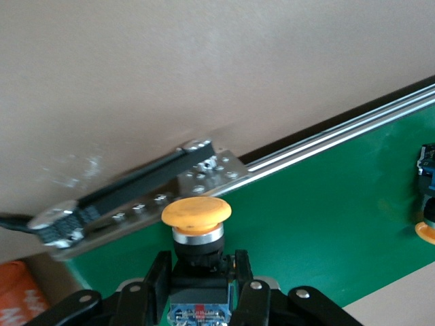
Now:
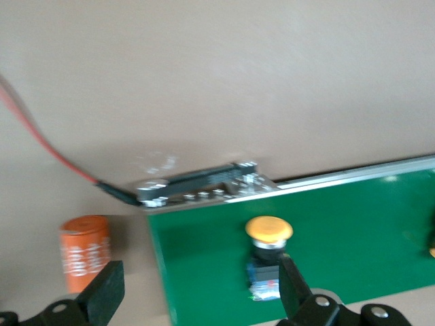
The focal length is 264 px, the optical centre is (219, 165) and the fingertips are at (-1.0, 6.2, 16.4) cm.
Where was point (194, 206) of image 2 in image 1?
[128, 230]
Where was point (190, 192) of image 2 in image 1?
[122, 209]
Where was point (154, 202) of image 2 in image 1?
[66, 239]
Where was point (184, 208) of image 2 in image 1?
[115, 238]
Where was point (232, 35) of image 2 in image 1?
out of view
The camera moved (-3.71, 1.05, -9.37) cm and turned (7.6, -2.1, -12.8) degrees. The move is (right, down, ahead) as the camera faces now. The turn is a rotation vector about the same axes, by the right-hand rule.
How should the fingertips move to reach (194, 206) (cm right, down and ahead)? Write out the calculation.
In image 1: (128, 230)
Lens distortion: small
Without the rotation = (128, 230) rotated by (-7.6, 2.1, 12.8) degrees = (119, 245)
Parallax in x = 119 - 194 = -75 px
Pixels from centre = 119 - 219 = -100 px
Depth = (focal length · move right - pixels from centre · move ahead) / parallax = (264 · (-3.71) - (-100) · (-9.37)) / (-75) = (-979.44 - 937) / (-75) = -1916.44 / (-75) = 25.6 cm
Right of the camera = (x - centre x) · depth / focal length = (194 - 219) · 25.6 / 264 = -2.4 cm
Down from the camera = (y - centre y) · depth / focal length = (206 - 165) · 25.6 / 264 = 4.0 cm
From the fingertips = (right, down, depth) - fingertips = (-2.4, 4.0, 25.6) - (-1.0, 6.2, 16.4) = (-1.4, -2.2, 9.2) cm
Between the fingers? no
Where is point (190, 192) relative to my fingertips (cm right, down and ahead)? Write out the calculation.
In image 1: (122, 209)
Lens distortion: small
Without the rotation = (122, 209) rotated by (-7.6, 2.1, 12.8) degrees = (119, 223)
Parallax in x = 119 - 190 = -71 px
Pixels from centre = 119 - 219 = -100 px
Depth = (focal length · move right - pixels from centre · move ahead) / parallax = (264 · (-3.71) - (-100) · (-9.37)) / (-71) = (-979.44 - 937) / (-71) = -1916.44 / (-71) = 27.0 cm
Right of the camera = (x - centre x) · depth / focal length = (190 - 219) · 27.0 / 264 = -3.0 cm
Down from the camera = (y - centre y) · depth / focal length = (192 - 165) · 27.0 / 264 = 2.8 cm
From the fingertips = (right, down, depth) - fingertips = (-3.0, 2.8, 27.0) - (-1.0, 6.2, 16.4) = (-2.0, -3.4, 10.6) cm
Between the fingers? no
